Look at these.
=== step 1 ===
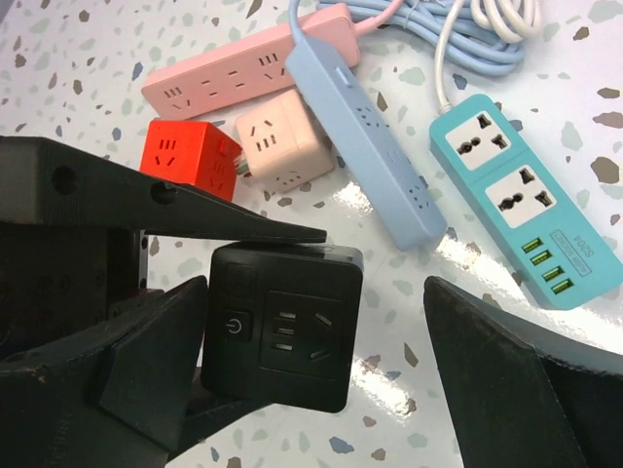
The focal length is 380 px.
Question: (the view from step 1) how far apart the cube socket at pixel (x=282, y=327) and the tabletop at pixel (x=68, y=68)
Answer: 19.1 in

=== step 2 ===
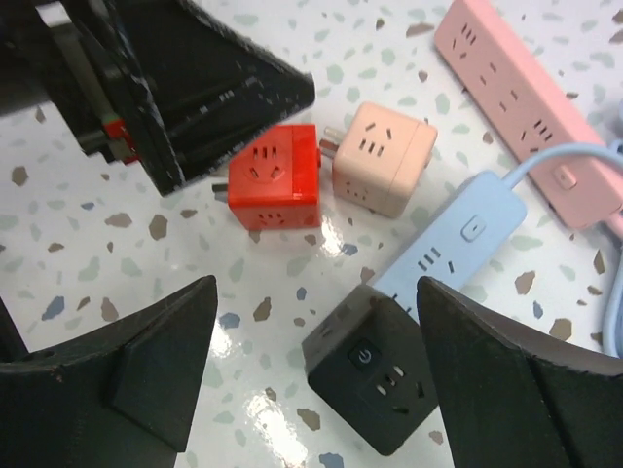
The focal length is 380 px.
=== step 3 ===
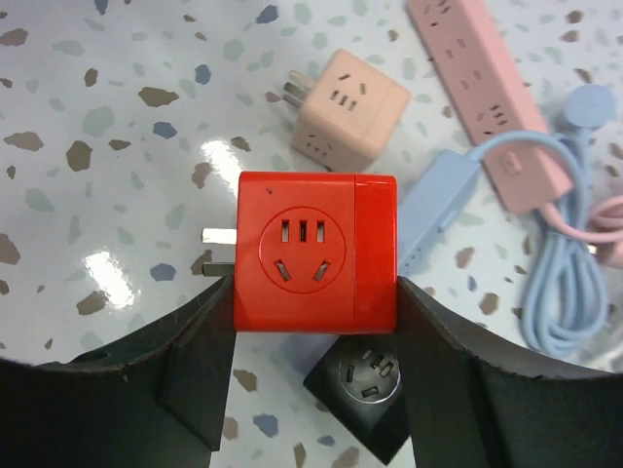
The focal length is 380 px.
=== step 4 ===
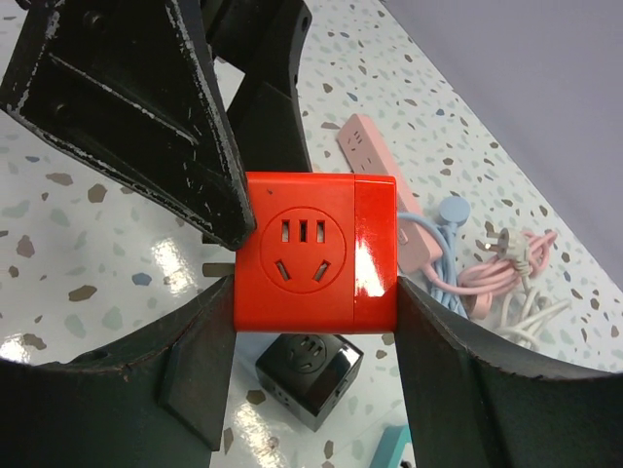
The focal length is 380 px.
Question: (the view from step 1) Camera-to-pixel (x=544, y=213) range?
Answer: 9.9 in

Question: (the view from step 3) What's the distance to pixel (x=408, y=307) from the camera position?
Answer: 4.8 in

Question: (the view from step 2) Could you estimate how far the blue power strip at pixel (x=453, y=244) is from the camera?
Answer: 9.7 in

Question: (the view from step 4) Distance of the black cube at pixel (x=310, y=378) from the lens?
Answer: 10.7 in

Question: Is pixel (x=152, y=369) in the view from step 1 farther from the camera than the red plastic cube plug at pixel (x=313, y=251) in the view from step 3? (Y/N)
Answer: N

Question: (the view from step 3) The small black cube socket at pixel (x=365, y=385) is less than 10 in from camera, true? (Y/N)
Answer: Y

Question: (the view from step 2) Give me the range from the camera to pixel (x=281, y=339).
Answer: 11.0 in

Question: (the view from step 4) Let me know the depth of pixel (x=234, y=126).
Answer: 8.5 in

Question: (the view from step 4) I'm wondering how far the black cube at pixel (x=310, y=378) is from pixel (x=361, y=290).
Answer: 6.3 in

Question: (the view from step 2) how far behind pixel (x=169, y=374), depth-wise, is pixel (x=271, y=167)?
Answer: 5.8 in

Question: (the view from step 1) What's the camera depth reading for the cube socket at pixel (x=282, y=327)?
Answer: 5.4 in

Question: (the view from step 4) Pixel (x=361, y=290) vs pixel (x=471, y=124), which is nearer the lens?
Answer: Pixel (x=361, y=290)

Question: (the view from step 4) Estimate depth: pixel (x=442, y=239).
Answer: 15.9 in

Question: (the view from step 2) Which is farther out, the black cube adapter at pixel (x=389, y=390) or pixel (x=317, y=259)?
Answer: Pixel (x=317, y=259)

